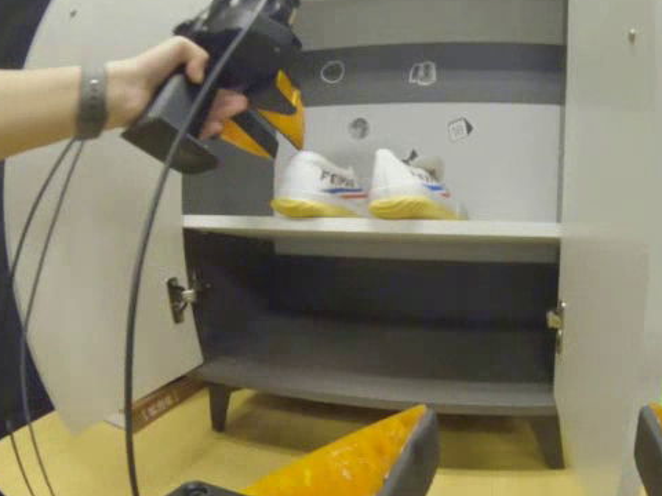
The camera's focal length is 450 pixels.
depth of point (x=448, y=305) (centimeters)	66.5
nearer of point (x=357, y=452) and point (x=316, y=320)	point (x=357, y=452)
farthest of point (x=277, y=273) and point (x=237, y=382)	point (x=277, y=273)
point (x=448, y=24) range from camera (centimeters)	64.4
point (x=269, y=303) depth (centimeters)	75.9
